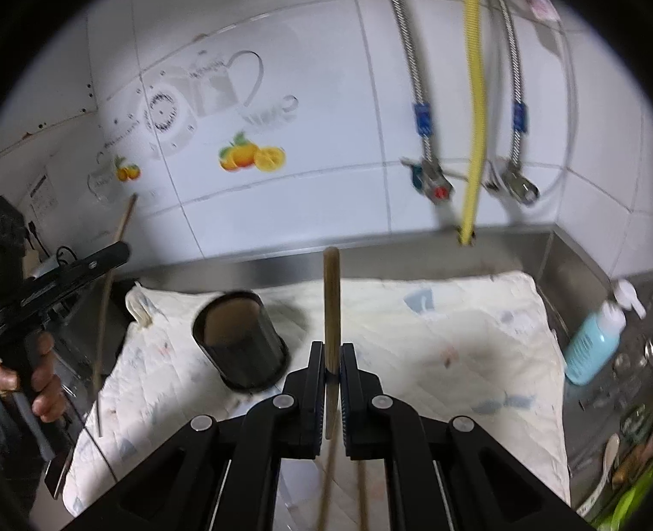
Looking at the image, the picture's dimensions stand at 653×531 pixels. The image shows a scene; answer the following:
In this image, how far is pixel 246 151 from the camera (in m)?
0.34

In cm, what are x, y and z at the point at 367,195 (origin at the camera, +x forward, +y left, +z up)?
(36.8, -5.9, 10.1)

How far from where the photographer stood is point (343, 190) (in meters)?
0.37

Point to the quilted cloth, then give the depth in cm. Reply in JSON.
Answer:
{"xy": [458, 326], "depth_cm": 35.0}

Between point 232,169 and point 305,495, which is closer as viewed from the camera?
point 305,495

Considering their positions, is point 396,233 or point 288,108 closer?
point 288,108

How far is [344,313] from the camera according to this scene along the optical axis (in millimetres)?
416

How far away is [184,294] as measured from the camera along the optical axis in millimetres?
466

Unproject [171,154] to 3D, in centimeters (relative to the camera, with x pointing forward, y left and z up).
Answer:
(33.9, 24.6, 17.8)

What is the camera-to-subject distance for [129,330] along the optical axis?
469 millimetres

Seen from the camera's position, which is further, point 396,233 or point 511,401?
point 396,233

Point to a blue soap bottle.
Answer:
(595,343)

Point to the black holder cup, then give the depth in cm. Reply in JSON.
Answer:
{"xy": [239, 339], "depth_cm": 28.1}

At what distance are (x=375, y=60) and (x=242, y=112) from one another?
188mm

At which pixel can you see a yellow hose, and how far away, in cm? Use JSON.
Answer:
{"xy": [475, 111], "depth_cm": 24.9}

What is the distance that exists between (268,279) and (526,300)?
1.428ft

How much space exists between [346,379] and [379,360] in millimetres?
271

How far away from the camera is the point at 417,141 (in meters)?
0.31

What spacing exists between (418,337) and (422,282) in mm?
93

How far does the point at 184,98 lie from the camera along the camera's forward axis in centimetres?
28.7

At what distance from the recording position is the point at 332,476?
0.730 feet
